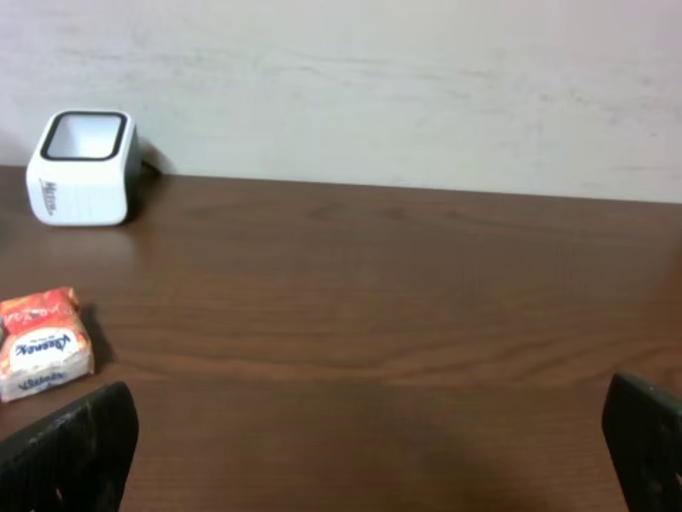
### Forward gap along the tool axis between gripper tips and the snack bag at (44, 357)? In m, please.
0.155 meters.

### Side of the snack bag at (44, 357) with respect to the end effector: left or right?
Left!

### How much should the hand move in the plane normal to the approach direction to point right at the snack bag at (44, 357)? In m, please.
Left 0.194 meters, down 0.102 meters.

